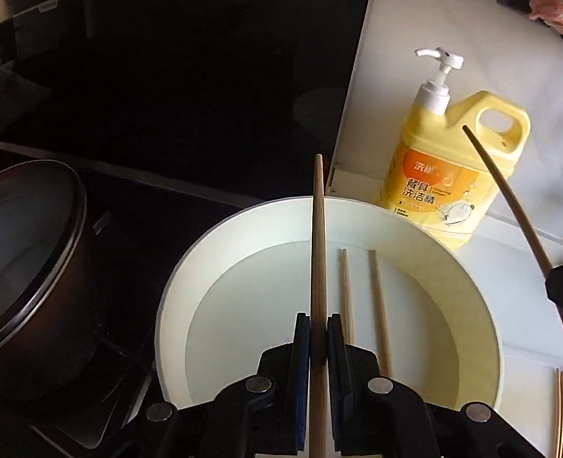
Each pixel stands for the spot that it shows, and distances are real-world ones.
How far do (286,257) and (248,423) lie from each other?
271 mm

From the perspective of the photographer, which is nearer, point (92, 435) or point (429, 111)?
point (92, 435)

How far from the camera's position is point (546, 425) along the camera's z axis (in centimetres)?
20.5

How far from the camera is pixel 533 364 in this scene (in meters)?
0.261

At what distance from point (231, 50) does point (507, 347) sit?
44.9 centimetres

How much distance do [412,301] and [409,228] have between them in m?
0.078

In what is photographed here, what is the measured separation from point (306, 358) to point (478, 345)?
0.237 meters

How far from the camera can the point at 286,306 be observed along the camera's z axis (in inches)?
11.59

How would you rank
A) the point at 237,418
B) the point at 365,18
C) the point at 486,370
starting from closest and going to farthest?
the point at 237,418 → the point at 486,370 → the point at 365,18

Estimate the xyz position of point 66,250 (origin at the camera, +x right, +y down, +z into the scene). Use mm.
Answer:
(-131, 11, 160)

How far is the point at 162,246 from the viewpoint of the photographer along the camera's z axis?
363 mm

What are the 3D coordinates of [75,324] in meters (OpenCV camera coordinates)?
(-0.144, 0.062, 0.178)

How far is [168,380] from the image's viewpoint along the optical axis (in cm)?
18.9

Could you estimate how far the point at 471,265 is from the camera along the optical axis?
0.380 metres

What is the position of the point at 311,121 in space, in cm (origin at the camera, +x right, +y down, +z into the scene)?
(3.0, -11.4, 32.3)

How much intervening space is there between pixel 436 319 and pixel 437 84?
242 millimetres

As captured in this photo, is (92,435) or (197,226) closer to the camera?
(92,435)

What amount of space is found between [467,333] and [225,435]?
28.5 centimetres

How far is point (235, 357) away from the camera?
25.6 cm

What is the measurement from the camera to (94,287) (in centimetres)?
20.5

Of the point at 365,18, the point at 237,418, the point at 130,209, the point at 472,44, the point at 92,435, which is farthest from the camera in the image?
the point at 130,209

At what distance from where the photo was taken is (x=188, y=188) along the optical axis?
43.5cm

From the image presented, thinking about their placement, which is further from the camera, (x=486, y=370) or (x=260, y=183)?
(x=260, y=183)
